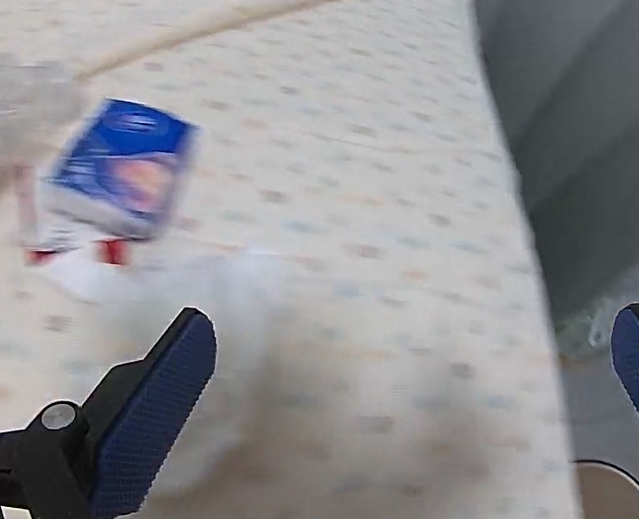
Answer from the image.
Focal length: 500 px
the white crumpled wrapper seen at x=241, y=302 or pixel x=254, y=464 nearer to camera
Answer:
pixel x=254, y=464
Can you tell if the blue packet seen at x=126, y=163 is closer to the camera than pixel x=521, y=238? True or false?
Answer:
true
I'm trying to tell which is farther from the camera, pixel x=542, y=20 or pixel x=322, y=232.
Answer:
pixel x=542, y=20
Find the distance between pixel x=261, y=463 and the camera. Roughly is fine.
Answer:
around 18 centimeters
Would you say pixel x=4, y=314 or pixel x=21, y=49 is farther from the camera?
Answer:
pixel x=21, y=49
